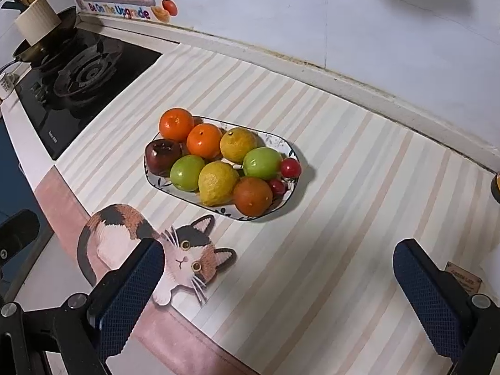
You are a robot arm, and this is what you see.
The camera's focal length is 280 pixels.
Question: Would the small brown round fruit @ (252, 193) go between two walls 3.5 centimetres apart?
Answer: nope

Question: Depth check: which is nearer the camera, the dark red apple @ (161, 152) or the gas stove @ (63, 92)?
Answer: Closer: the dark red apple

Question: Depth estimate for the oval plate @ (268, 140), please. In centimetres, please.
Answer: Roughly 47.1 centimetres.

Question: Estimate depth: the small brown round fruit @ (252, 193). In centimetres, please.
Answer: About 37.1 centimetres.

